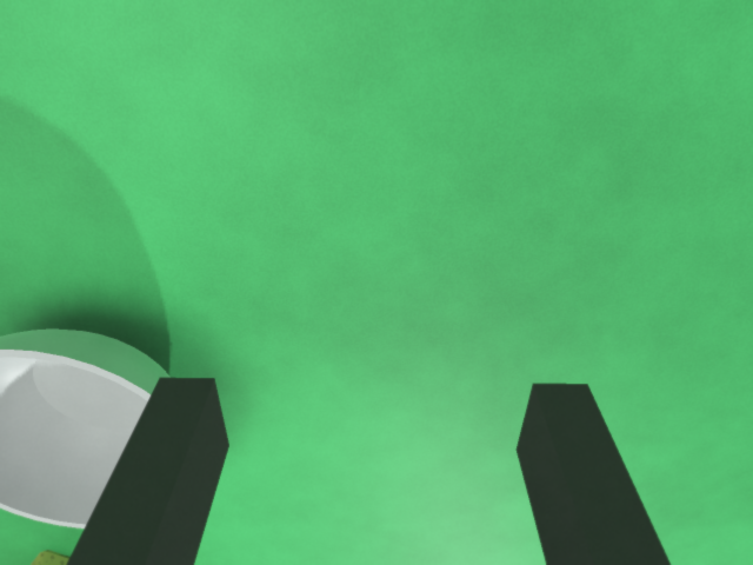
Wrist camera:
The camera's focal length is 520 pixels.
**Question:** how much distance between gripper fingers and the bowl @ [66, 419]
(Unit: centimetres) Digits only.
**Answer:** 16.0

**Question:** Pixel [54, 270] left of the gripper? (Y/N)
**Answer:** Y

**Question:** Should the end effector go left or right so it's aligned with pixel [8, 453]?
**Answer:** left

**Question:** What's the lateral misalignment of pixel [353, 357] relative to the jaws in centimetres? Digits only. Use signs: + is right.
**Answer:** -0.9

